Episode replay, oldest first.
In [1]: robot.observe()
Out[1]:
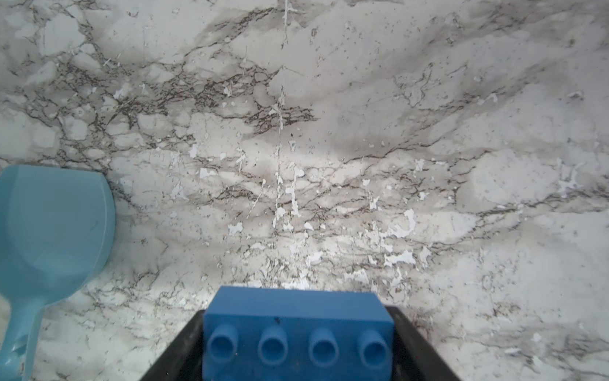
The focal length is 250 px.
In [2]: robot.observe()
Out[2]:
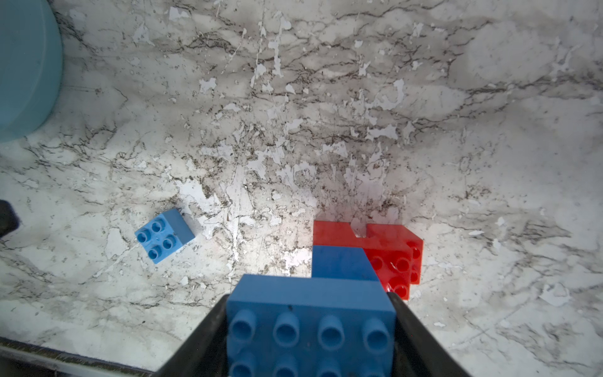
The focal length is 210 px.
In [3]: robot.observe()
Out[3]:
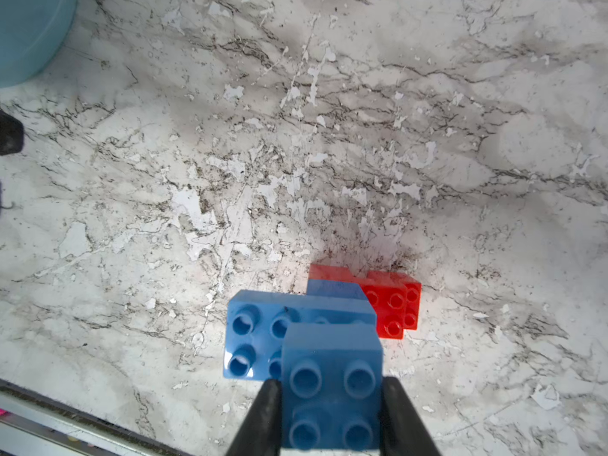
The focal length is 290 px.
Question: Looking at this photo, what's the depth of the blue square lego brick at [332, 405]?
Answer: 8.4 cm, roughly.

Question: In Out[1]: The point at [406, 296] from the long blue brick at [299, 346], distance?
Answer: Approximately 19.7 cm.

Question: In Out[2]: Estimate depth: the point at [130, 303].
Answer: 21.2 cm, roughly.

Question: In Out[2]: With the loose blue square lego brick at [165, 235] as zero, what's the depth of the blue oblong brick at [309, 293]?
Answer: Looks like -10.8 cm.

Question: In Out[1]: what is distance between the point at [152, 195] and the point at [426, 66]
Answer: It's about 28.7 cm.

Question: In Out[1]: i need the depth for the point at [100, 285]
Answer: Its depth is about 25.5 cm.

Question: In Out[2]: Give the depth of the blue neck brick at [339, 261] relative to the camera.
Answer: I'd estimate 10.9 cm.

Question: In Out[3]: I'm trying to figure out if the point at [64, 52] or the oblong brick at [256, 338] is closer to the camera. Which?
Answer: The closer one is the oblong brick at [256, 338].

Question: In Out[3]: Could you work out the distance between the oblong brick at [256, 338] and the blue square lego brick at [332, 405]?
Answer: That's roughly 4.2 cm.

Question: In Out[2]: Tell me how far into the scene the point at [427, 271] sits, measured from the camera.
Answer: Around 18.8 cm.

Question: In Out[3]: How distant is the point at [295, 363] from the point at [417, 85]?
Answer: 22.4 cm or so.

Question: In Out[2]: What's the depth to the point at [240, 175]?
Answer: I'd estimate 18.9 cm.

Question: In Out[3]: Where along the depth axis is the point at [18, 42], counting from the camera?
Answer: Around 23.8 cm.

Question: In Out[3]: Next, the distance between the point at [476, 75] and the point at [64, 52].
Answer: Roughly 32.6 cm.

